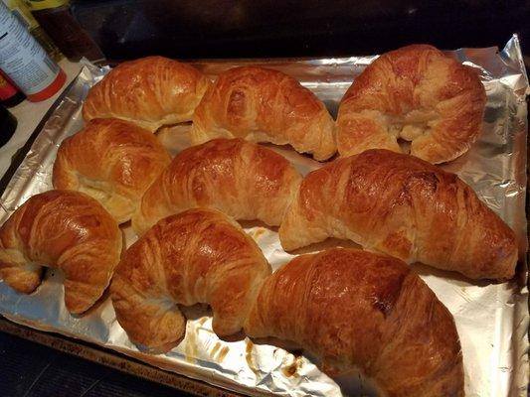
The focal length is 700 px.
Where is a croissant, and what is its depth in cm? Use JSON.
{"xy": [401, 215], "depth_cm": 48.9}
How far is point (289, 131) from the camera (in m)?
0.57
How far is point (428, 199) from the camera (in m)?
0.48
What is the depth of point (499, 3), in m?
0.57
